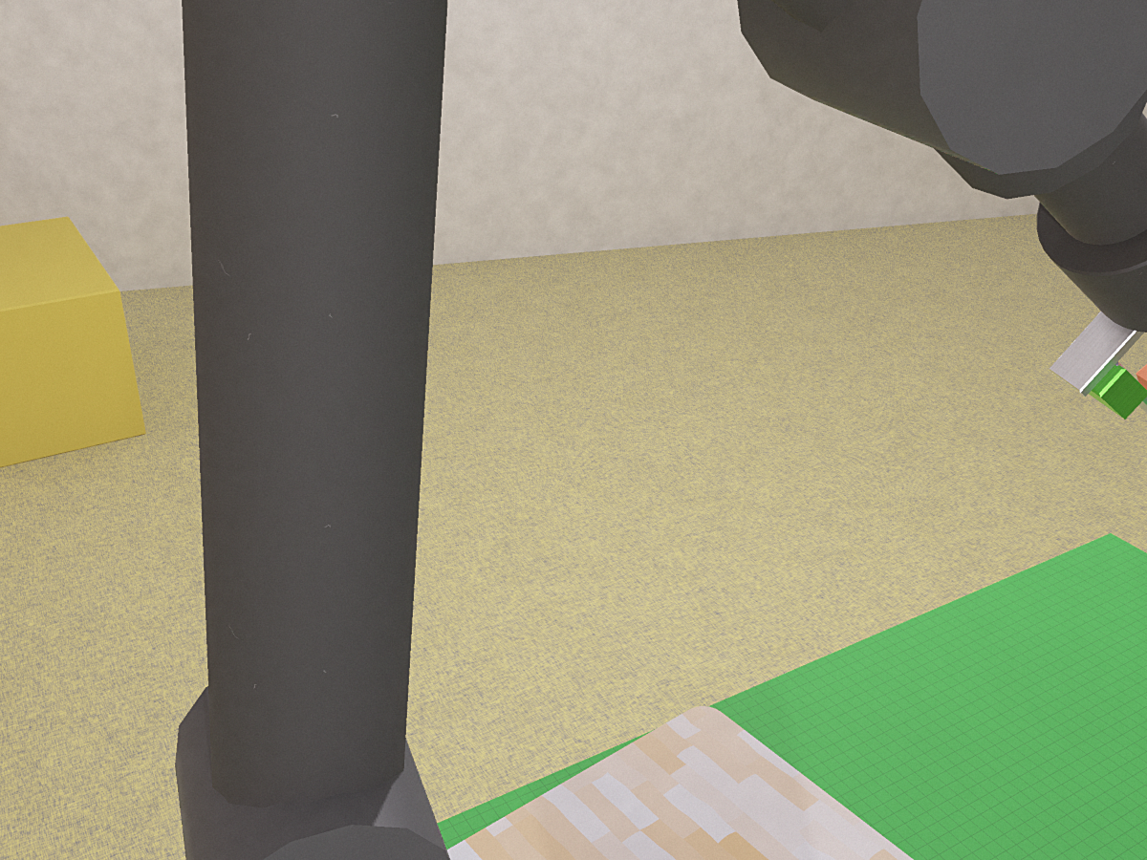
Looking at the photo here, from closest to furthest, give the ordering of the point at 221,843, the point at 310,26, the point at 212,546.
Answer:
the point at 310,26 < the point at 212,546 < the point at 221,843

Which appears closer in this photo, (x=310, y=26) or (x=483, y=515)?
(x=310, y=26)

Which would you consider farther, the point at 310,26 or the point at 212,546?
the point at 212,546

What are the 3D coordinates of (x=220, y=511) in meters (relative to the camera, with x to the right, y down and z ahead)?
(-0.108, 0.025, 0.353)

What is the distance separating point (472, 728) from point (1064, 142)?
1596mm

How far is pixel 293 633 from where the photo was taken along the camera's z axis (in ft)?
1.195

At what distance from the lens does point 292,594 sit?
1.174ft

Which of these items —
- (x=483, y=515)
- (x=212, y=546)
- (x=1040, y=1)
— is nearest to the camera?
(x=1040, y=1)

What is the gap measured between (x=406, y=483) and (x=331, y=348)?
59 millimetres

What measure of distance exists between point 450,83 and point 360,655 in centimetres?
319.7

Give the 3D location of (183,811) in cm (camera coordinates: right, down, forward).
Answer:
(-14.9, 14.6, 44.2)

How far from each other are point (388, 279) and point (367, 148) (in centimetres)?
3.8

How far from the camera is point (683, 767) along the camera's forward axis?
26.80 inches

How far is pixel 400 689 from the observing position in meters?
0.407

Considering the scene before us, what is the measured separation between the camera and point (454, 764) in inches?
68.19

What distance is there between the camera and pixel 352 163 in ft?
0.992

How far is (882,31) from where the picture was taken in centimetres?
31.2

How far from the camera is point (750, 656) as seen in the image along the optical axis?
6.439 ft

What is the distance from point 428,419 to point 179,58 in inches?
51.14

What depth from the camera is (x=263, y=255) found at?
310 mm

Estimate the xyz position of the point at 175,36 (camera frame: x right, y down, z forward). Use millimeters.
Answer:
(-1072, -1059, 3109)

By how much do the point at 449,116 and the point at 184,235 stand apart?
848 mm
